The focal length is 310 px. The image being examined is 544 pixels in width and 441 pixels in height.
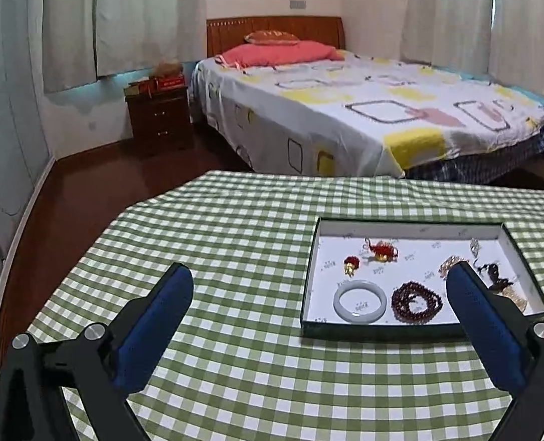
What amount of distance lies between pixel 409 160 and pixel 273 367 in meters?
0.606

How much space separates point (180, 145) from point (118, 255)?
188.4cm

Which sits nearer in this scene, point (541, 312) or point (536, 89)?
point (541, 312)

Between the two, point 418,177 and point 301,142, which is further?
point 301,142

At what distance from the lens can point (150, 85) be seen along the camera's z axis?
1.943 meters

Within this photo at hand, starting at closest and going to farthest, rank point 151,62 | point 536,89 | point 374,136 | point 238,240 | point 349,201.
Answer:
1. point 238,240
2. point 349,201
3. point 374,136
4. point 536,89
5. point 151,62

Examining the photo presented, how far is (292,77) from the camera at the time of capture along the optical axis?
4.928 ft

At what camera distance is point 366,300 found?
392 mm

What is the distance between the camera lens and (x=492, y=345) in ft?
0.226

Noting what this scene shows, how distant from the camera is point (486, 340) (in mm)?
72

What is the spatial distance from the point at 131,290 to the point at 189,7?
2322 mm

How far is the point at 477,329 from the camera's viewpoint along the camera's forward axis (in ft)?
0.257

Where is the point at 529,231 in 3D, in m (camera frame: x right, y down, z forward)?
(0.491, 0.039, 0.447)

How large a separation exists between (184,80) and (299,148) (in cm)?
146.8

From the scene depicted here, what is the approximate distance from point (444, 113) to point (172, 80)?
1841mm

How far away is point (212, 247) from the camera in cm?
51.5

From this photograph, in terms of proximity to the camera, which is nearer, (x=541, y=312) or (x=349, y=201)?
(x=541, y=312)

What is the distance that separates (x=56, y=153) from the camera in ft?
6.961

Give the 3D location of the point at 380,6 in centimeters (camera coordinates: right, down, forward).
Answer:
(88.4, -183.7, 206.7)

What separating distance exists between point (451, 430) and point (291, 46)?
2.427 m

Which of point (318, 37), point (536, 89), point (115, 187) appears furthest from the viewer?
point (318, 37)

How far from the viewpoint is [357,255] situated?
46.9cm

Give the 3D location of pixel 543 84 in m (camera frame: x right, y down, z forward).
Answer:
(1.479, -0.714, 1.079)
